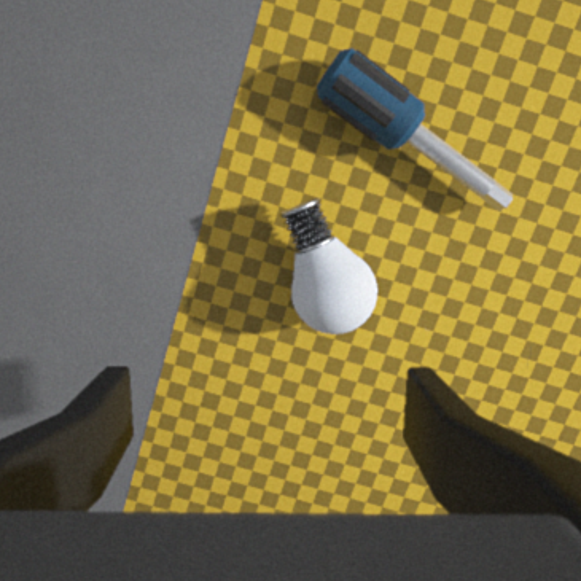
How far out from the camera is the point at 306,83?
8.18 inches

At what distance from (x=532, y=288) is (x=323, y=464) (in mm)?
123

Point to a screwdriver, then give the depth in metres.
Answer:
[397, 120], 0.192 metres

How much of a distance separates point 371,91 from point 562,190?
0.095 meters

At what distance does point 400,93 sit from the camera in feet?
0.623

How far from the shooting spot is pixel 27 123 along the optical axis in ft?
0.675

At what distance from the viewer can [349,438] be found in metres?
0.242

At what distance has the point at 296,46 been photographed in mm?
205

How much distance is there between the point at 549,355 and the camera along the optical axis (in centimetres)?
23.7

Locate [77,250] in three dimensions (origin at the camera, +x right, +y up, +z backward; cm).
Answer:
(-9.3, 1.7, -21.8)

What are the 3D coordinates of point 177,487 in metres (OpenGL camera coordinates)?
(-0.055, -0.096, -0.244)

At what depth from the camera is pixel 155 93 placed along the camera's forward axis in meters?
0.206

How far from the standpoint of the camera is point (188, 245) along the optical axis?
22.0 cm

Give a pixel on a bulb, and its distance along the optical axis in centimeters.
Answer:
(327,274), 19.4 centimeters
